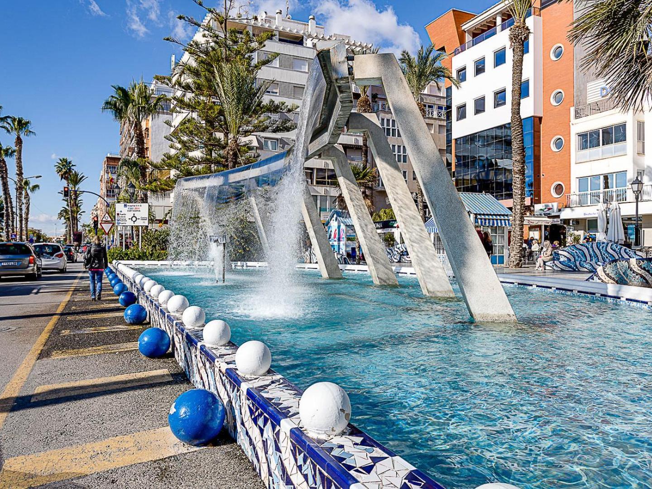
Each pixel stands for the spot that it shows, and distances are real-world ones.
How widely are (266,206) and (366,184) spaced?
15.7m

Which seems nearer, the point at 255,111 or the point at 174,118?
the point at 255,111

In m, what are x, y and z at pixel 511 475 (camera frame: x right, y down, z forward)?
(1.02, 1.27, 2.70)

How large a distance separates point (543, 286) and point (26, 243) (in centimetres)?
2110

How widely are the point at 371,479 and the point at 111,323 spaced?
7.80m

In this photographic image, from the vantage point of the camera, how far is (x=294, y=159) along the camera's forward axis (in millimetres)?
12199

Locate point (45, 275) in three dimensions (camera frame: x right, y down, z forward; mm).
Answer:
(-14034, 1575, 24326)

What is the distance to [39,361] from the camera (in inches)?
233

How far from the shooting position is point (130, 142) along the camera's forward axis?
235ft

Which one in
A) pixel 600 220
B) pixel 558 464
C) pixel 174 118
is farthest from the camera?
pixel 174 118

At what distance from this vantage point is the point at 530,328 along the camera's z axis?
701 cm

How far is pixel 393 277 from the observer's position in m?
13.6

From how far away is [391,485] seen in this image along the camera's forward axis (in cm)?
196

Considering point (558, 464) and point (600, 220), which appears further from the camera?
point (600, 220)

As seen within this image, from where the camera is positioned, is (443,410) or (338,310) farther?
(338,310)

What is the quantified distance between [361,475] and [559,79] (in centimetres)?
4039

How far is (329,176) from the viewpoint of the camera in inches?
1812

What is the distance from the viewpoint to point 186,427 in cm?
326

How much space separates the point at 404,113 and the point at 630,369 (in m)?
5.01

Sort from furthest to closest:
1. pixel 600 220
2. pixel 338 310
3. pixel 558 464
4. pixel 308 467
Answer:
pixel 600 220 > pixel 338 310 > pixel 558 464 > pixel 308 467

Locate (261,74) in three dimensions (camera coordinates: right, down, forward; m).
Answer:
(-5.77, -15.11, 43.22)

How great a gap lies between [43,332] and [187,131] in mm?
21665

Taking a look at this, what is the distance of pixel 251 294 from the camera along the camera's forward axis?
11.9 meters
